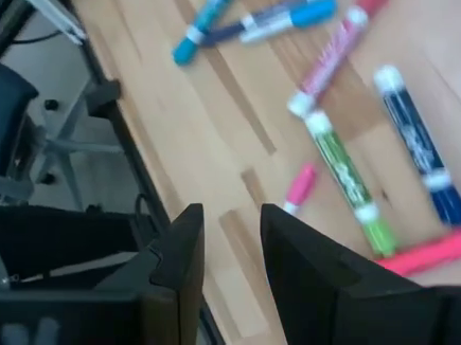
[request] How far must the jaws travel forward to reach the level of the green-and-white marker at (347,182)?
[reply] 14.4 centimeters.
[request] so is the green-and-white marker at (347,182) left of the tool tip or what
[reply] No.
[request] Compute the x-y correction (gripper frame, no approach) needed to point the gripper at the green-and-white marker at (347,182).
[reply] Right 10.3 centimeters / down 5.6 centimeters.
